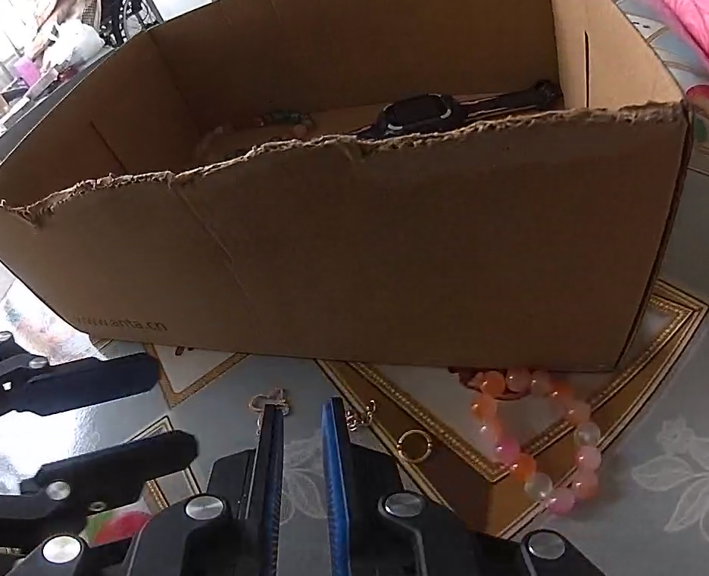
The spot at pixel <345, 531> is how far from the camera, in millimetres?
The depth is 75 mm.
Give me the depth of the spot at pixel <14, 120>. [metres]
Depth: 1.183 m.
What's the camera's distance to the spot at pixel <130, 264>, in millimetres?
Close to 171 mm.
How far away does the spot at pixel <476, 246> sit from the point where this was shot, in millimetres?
About 125 mm from the camera.
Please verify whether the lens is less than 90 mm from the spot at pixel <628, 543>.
no
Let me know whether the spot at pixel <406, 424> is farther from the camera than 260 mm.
no
